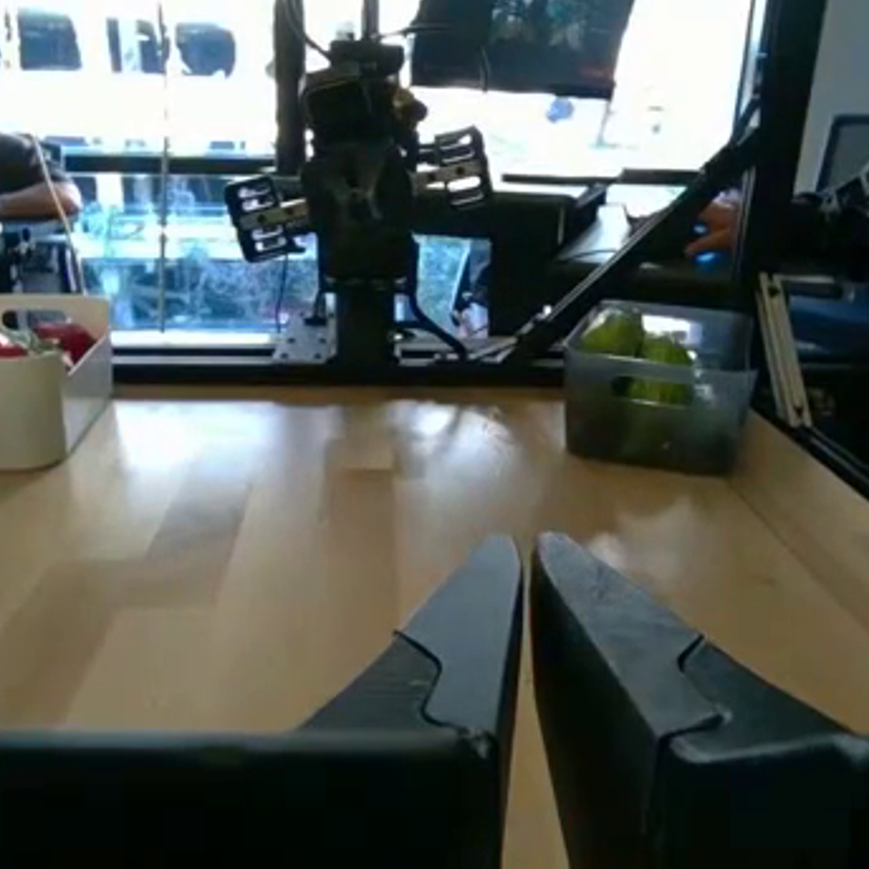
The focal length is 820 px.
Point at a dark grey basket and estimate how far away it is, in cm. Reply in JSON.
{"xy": [675, 438], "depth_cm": 59.9}
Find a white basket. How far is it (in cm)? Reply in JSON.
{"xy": [11, 430], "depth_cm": 55.6}
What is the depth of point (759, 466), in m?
0.629
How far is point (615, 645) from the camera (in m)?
0.070
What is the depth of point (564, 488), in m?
0.578
